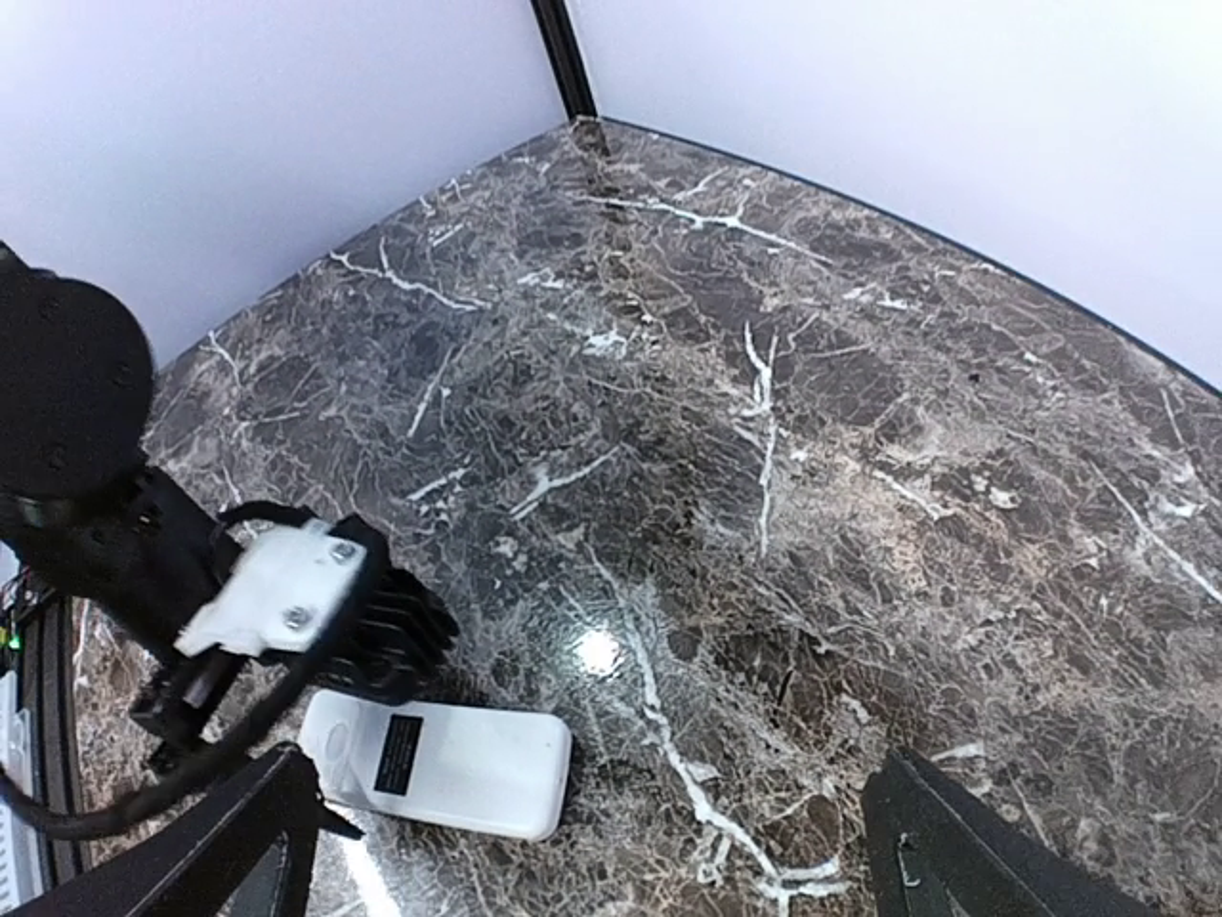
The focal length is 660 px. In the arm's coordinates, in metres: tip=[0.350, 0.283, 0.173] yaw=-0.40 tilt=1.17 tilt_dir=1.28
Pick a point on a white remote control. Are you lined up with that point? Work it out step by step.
White remote control: at (468, 768)
Going straight down, the gripper lands at: (698, 871)
Offset right in the image ≈ -0.090 m
Offset up in the image ≈ 0.043 m
Image right, in the arm's axes = (cos(yaw), sin(yaw)) = (cos(-0.40), sin(-0.40)) = (0.921, -0.389)
Image up, in the arm's axes = (-sin(yaw), cos(yaw)) = (0.389, 0.921)
Move = offset right · image right + offset up · image up = -0.090 · (0.921, -0.389) + 0.043 · (0.389, 0.921) = (-0.066, 0.075) m
Goal = tip + move = (0.350, 0.283) + (-0.066, 0.075) = (0.284, 0.358) m
Distance to move = √((-0.066)² + 0.075²) = 0.100 m
Lined up (within 0.02 m)? 0.100 ≥ 0.02, so no
